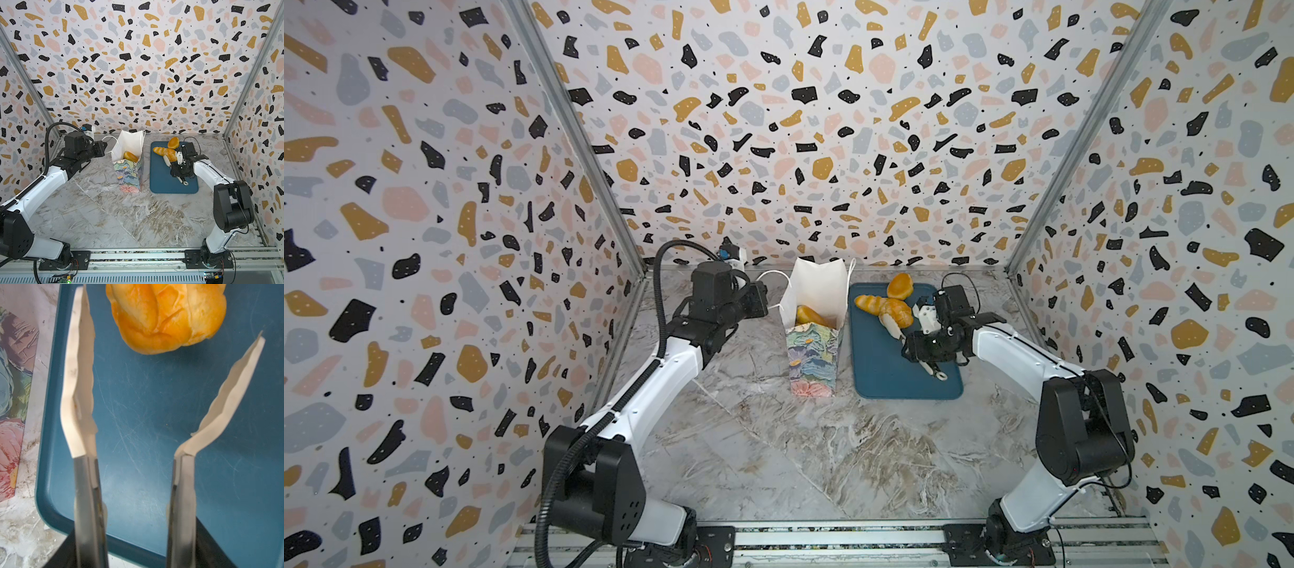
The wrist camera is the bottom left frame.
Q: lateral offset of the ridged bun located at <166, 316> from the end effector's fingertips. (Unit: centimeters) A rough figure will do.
Close to 2 centimeters to the right.

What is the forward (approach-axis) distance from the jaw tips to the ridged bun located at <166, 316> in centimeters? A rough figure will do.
I'd say 8 centimeters.

